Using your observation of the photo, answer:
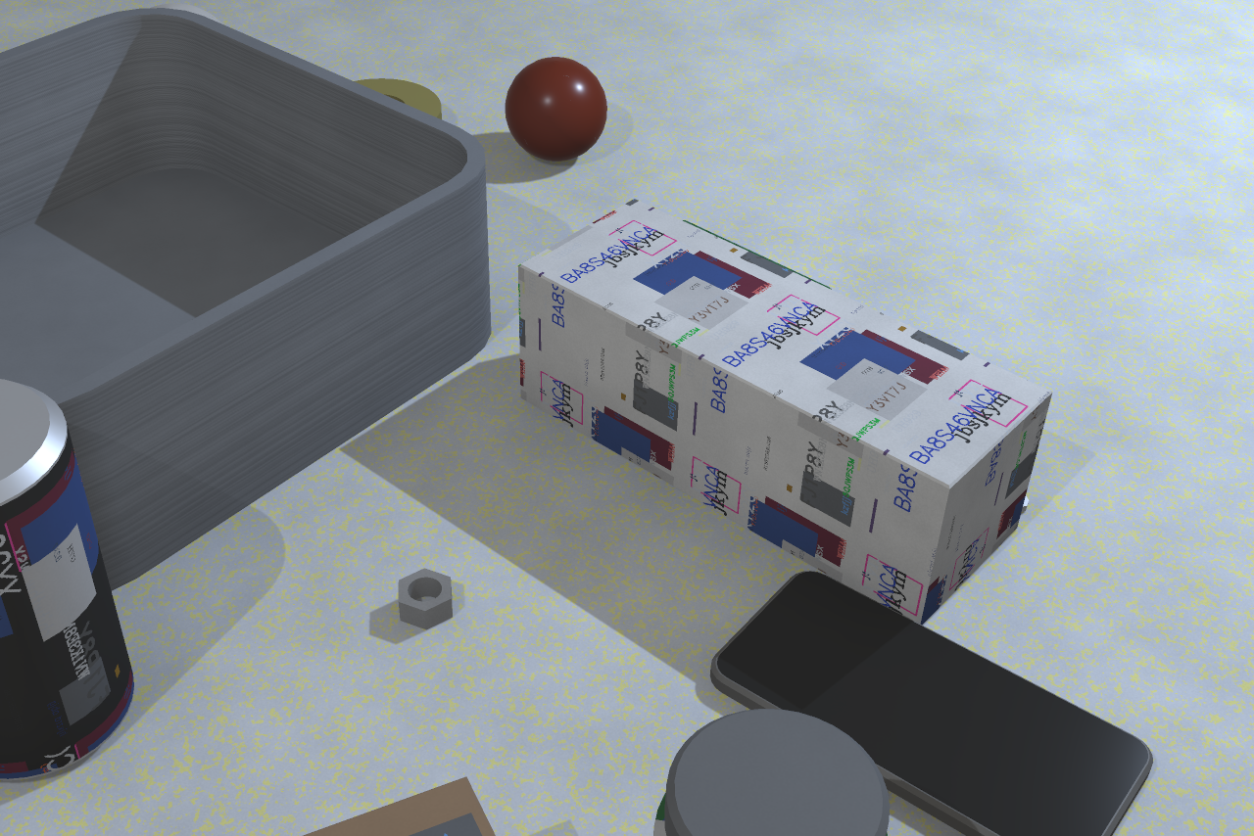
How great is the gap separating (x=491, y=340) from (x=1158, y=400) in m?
0.302

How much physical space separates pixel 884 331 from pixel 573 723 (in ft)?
0.638

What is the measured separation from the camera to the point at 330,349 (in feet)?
1.970

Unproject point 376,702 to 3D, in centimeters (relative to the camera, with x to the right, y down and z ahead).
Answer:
(-8.7, 9.9, 52.3)

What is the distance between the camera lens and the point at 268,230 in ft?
2.476

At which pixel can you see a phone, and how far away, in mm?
[934,715], 515 mm

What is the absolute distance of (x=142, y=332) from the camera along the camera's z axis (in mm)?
684

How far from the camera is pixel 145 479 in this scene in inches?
21.60

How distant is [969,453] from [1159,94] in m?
0.478

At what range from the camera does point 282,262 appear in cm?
73.2

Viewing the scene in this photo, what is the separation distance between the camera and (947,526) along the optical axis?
1.740 feet

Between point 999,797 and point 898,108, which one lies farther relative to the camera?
point 898,108

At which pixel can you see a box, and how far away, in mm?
(781,403), 550 mm

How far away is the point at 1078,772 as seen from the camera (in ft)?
1.633

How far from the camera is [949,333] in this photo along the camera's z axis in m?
0.707

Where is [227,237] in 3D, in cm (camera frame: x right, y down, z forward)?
(-19.9, -9.0, 74.9)

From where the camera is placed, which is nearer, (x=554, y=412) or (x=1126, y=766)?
(x=1126, y=766)

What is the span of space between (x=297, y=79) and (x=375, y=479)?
0.704 feet

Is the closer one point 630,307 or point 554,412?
point 630,307
